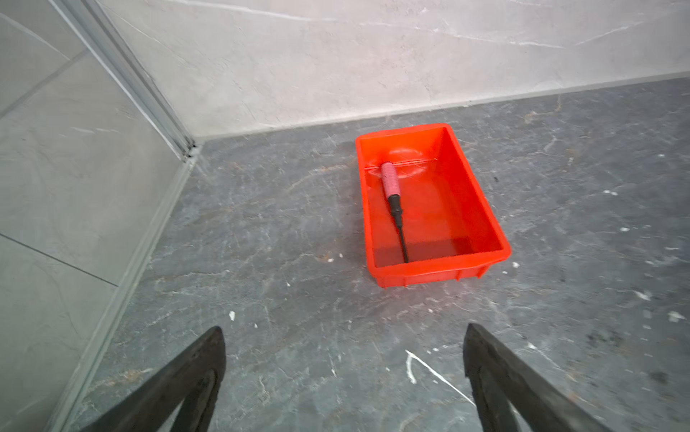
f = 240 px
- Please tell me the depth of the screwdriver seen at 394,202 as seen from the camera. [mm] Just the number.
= 323
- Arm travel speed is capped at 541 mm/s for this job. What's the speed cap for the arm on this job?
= 541 mm/s
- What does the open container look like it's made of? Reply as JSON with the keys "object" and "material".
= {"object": "open container", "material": "plastic"}
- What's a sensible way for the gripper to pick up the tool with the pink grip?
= Close the fingers across the thick part of its handle and lift it straight up, keeping clear of the surrounding walls.
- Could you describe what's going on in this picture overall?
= A red open-topped bin sits on a dark grey, marble-patterned surface, with a screwdriver lying inside it. Pale panels with light veining rise at the back and left, and two dark gripper fingers reach in from the bottom edge. Nothing is being held at the moment.
